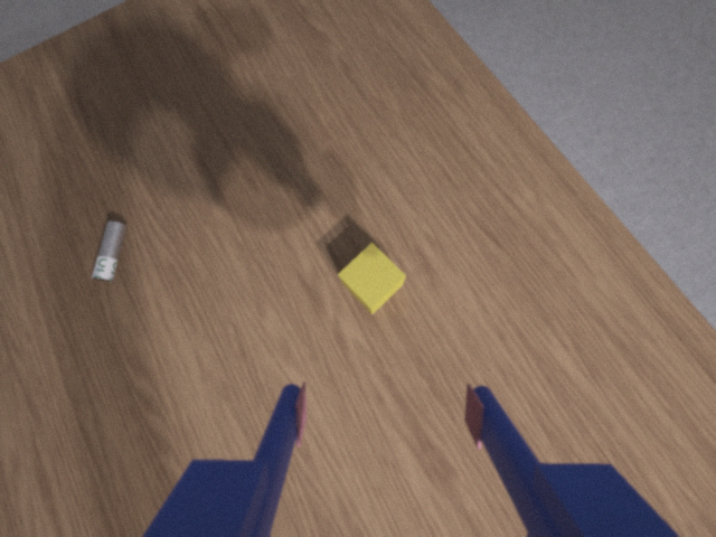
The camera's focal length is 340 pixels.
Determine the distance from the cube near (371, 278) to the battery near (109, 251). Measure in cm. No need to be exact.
22 cm
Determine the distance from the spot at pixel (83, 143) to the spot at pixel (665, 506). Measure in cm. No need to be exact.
56 cm
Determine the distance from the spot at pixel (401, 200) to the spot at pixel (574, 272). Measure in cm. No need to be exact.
15 cm
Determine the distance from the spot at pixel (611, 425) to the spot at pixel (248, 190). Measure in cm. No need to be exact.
34 cm
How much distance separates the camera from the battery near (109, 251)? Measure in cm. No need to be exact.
29 cm
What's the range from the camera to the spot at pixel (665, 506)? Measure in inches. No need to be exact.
9 in
